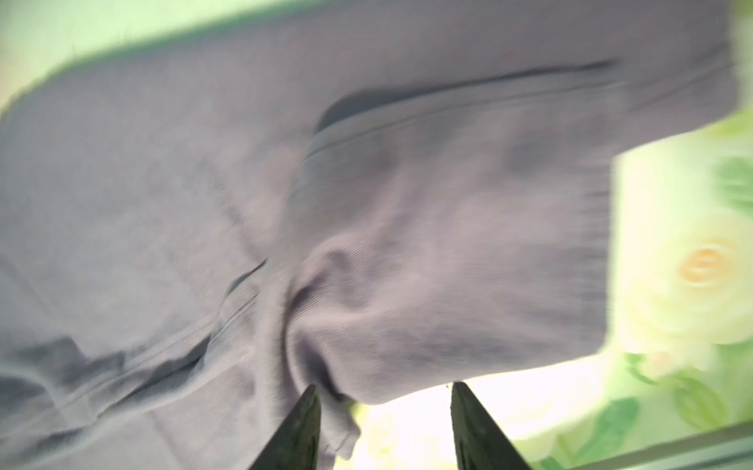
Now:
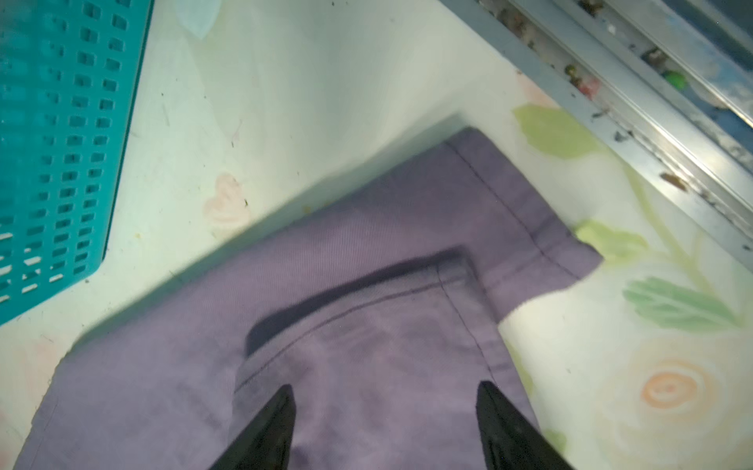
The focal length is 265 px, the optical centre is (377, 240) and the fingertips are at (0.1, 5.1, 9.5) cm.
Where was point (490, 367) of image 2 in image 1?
[595, 192]
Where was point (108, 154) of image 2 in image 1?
out of view
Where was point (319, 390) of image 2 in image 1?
[393, 193]
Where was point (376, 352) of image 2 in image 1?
[477, 160]
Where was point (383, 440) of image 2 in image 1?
[436, 266]
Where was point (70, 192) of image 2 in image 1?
out of view
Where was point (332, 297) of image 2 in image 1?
[452, 85]
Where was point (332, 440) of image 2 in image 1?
[386, 250]
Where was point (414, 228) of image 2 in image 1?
[581, 25]
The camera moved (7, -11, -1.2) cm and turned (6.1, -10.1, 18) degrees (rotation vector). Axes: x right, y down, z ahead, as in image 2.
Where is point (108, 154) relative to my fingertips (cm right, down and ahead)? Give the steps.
In image 1: out of view, so can't triangulate
Depth by eye ≈ 17.1 cm
Right of the camera ≈ -17.5 cm
Down from the camera ≈ -5.2 cm
From the fingertips = (right, down, depth) - fingertips = (-17.5, -5.2, 17.1) - (0.1, 5.1, 9.5) = (-17.6, -10.3, 7.6) cm
Would the fingertips close on that exact spot? no
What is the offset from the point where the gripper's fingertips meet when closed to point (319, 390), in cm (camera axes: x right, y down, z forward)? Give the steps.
In image 1: (393, 193)
Lens distortion: small
Without the rotation = (393, 193) rotated by (-6.1, 10.1, -18) degrees = (428, 211)
Disparity in y = 211 - 390 = -179 px
Pixels from centre = 211 - 240 = -29 px
Depth = (focal length * move down - pixels from centre * move ahead) / disparity = (265 * (-11) - (-29) * (-1.2)) / (-179) = (-2915 - 34.8) / (-179) = -2949.8 / (-179) = 16.5 cm
Right of the camera ≈ -3.6 cm
Down from the camera ≈ 8.7 cm
From the fingertips = (right, down, depth) - fingertips = (-3.6, 8.7, 16.5) - (0.1, 5.1, 9.5) = (-3.7, 3.6, 7.0) cm
Would the fingertips close on that exact spot? no
